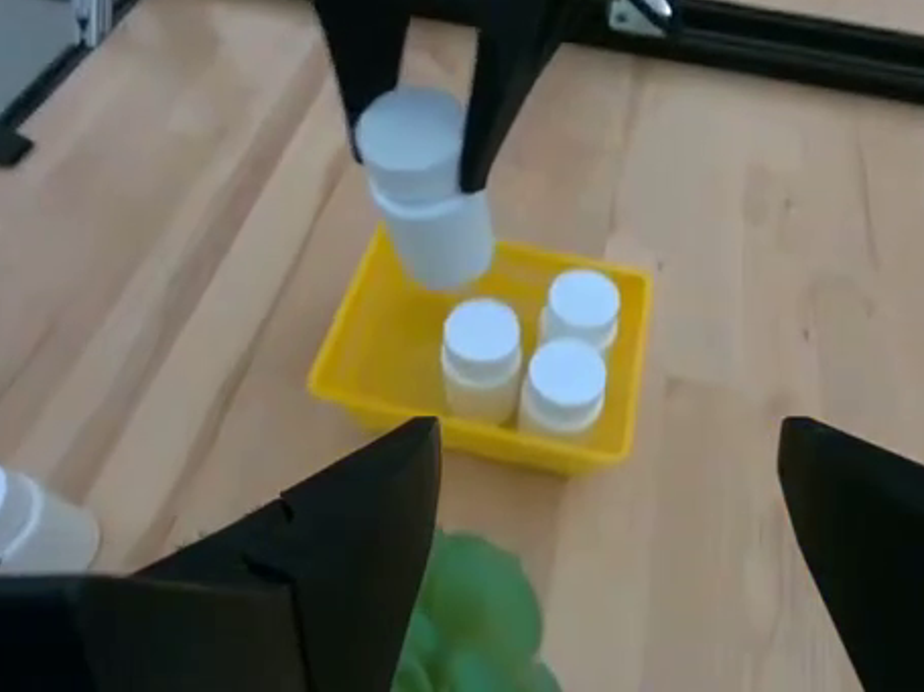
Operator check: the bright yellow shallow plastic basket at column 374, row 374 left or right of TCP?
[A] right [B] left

B

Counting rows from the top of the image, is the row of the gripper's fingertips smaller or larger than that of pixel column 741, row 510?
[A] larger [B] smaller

B

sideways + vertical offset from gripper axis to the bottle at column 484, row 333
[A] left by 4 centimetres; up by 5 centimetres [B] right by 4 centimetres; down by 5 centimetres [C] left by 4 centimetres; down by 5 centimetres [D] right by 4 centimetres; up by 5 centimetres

C

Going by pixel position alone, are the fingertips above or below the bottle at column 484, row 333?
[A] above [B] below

B

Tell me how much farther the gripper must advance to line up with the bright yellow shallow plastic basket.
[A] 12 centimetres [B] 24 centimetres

B

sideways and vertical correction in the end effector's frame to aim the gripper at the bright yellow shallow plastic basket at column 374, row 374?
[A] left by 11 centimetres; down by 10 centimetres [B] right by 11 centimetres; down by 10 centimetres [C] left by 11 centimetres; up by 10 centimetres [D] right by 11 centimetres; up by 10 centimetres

A

